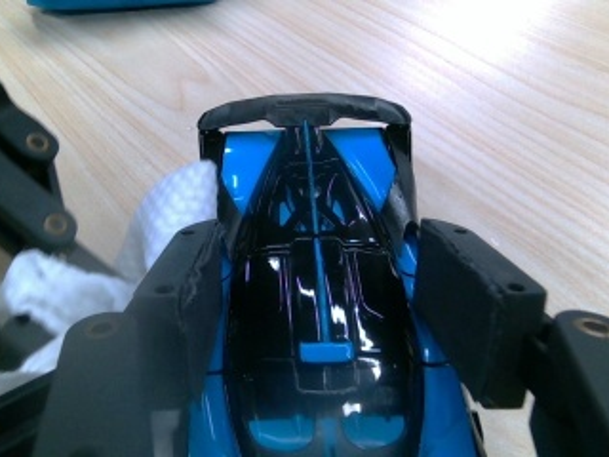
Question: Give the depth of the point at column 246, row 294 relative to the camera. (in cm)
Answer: 8.8 centimeters

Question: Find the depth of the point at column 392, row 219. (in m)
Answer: 0.106 meters

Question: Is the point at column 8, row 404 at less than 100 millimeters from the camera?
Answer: yep

